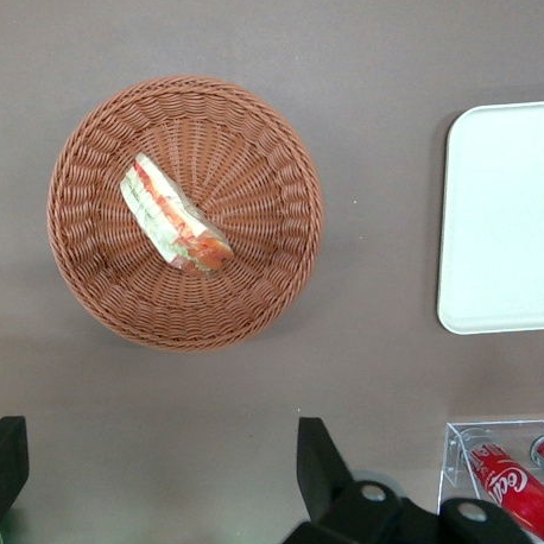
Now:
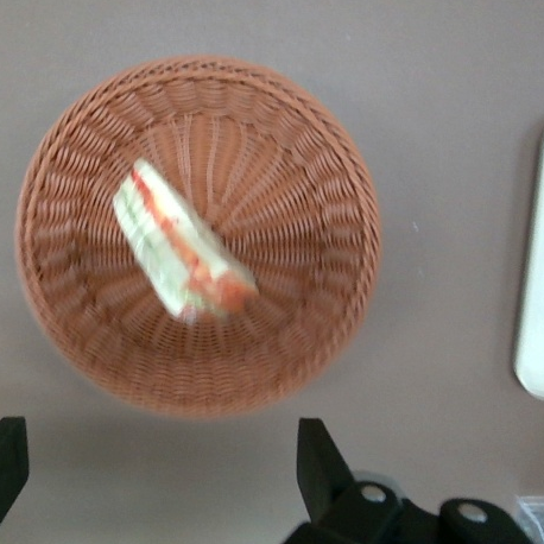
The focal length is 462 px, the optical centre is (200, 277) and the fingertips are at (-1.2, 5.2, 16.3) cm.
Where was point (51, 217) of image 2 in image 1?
[73, 199]
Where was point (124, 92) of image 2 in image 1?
[127, 103]
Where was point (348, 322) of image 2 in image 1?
[301, 274]
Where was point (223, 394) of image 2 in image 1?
[208, 334]
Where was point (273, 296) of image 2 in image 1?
[245, 257]
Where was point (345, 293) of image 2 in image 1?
[298, 253]
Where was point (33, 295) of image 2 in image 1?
[61, 258]
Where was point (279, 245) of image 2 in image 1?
[249, 217]
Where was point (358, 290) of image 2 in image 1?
[307, 249]
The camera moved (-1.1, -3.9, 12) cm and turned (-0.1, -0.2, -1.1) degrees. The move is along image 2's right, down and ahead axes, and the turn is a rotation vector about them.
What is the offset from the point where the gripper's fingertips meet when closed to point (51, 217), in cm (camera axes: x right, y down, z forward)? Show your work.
Same point in image 1: (73, 199)
Lens distortion: small
Corrected for the turn = (73, 199) rotated by (0.1, 0.2, 1.1) degrees = (76, 196)
Shift in x = 76 - 51 = 25 px
Pixels from centre = 76 - 200 = -124 px
Depth = (focal length · move right - pixels from centre · move ahead) / shift = (462 · (-1.1) - (-124) · 12) / 25 = (-508.2 - (-1488)) / 25 = 979.8 / 25 = 39.2 cm
Right of the camera = (x - centre x) · depth / focal length = (51 - 200) · 39.2 / 462 = -12.6 cm
Down from the camera = (y - centre y) · depth / focal length = (217 - 277) · 39.2 / 462 = -5.1 cm
Offset = (right, down, depth) - fingertips = (-12.6, -5.1, 39.2) - (-1.2, 5.2, 16.3) = (-11.4, -10.3, 22.9) cm
Between the fingers? no
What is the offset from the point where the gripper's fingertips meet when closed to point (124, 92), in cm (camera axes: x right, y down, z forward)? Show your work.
Same point in image 1: (127, 103)
Lens distortion: small
Corrected for the turn = (127, 103) rotated by (0.1, 0.2, 1.1) degrees = (132, 101)
Shift in y = 101 - 92 = 9 px, too small to triangulate
Estimated depth ≈ 34.4 cm
Right of the camera = (x - centre x) · depth / focal length = (124 - 200) · 34.4 / 462 = -5.7 cm
Down from the camera = (y - centre y) · depth / focal length = (92 - 277) · 34.4 / 462 = -13.8 cm
Offset = (right, down, depth) - fingertips = (-5.7, -13.8, 34.4) - (-1.2, 5.2, 16.3) = (-4.5, -19.0, 18.1) cm
Between the fingers? no
